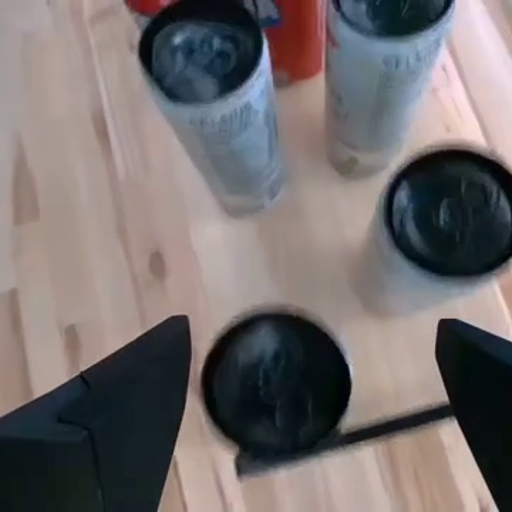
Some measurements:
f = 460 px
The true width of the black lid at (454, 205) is fifty-two millimetres.
